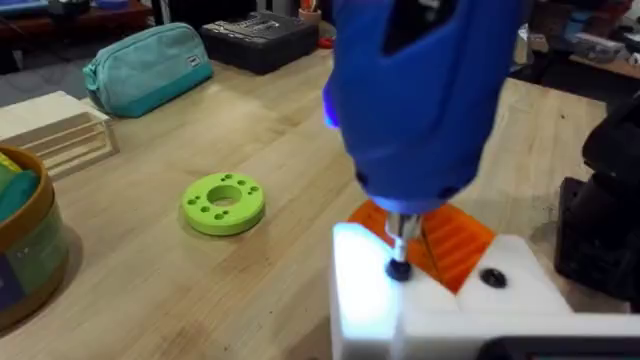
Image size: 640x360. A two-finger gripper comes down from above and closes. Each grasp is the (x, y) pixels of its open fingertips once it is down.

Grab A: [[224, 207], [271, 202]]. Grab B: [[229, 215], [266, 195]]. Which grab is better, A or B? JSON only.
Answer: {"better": "A", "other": "finger_hits_object"}

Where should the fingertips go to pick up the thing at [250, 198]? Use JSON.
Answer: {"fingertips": [[223, 204], [227, 248]]}

